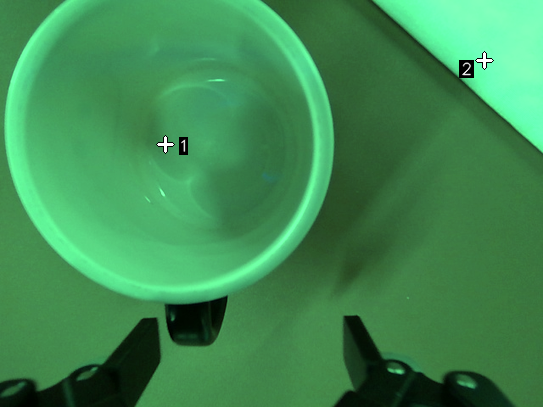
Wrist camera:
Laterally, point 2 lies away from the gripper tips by 12.4 cm right.
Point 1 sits 10.4 cm from the gripper's fingertips.
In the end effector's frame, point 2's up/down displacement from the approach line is 13.5 cm up.
